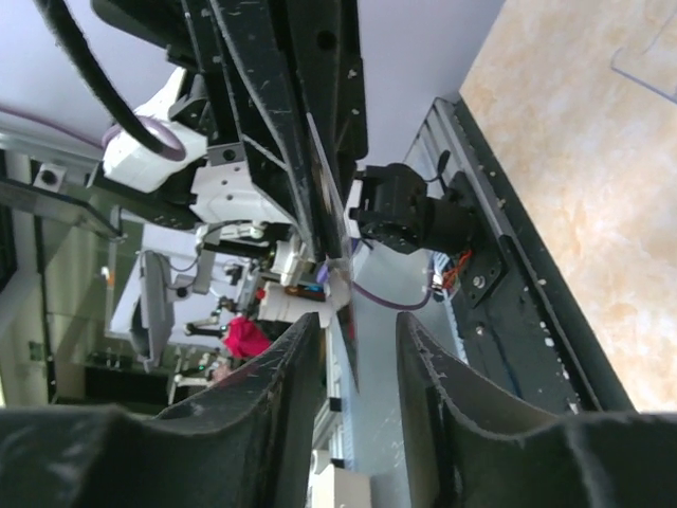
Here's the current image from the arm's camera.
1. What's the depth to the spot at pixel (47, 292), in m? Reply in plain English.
The camera sees the spot at pixel (47, 292) at a depth of 4.307 meters.
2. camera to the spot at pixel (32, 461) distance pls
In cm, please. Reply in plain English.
The camera sees the spot at pixel (32, 461) at a depth of 3.2 centimeters.
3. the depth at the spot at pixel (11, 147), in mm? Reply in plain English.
From the viewpoint of this photo, the spot at pixel (11, 147) is 783 millimeters away.
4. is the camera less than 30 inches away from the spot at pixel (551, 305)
yes
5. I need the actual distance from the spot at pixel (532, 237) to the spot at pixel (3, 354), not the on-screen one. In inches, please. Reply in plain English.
The distance of the spot at pixel (532, 237) from the spot at pixel (3, 354) is about 200.5 inches.
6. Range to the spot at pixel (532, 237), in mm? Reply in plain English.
The spot at pixel (532, 237) is at a depth of 452 millimeters.
